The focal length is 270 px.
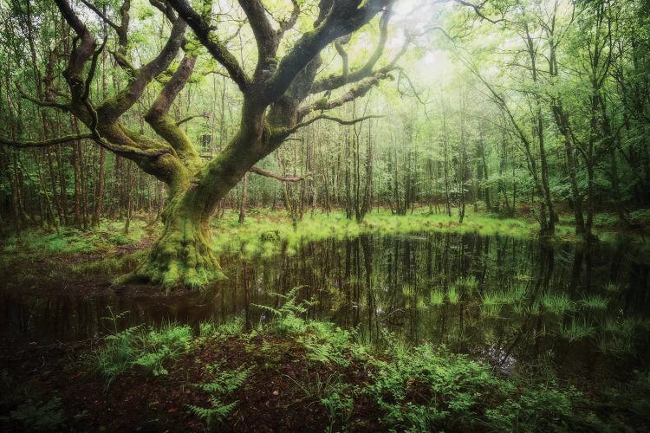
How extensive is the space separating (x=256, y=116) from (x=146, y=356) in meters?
5.00

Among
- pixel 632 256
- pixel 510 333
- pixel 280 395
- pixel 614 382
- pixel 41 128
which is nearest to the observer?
pixel 280 395

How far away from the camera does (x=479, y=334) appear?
4.74m

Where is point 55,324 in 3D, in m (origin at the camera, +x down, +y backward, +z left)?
(1.90, -4.77, 4.74)

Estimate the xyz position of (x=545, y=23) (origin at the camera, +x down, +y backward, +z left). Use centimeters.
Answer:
(-880, -1235, -1007)

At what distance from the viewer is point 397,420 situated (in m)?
2.41

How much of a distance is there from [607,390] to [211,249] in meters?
8.26

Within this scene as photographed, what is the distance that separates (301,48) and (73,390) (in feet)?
18.0

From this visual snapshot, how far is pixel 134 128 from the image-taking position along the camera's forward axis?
18.3 meters

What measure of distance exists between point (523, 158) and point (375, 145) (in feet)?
41.4

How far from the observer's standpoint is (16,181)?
36.8 feet

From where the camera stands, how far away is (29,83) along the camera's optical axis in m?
12.8

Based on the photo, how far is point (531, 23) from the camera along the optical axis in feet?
41.2

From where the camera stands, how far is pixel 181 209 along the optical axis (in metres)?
7.62

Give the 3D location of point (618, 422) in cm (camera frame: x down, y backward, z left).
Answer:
(177, -233, -252)

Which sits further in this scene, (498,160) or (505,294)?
(498,160)

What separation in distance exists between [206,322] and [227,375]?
231cm

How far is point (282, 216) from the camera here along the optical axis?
2395 centimetres

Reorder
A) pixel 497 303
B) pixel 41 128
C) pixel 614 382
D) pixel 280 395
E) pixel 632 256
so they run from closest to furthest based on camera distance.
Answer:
1. pixel 280 395
2. pixel 614 382
3. pixel 497 303
4. pixel 632 256
5. pixel 41 128

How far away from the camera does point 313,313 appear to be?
220 inches

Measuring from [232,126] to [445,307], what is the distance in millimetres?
23292

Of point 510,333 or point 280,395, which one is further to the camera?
point 510,333

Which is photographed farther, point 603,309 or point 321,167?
point 321,167
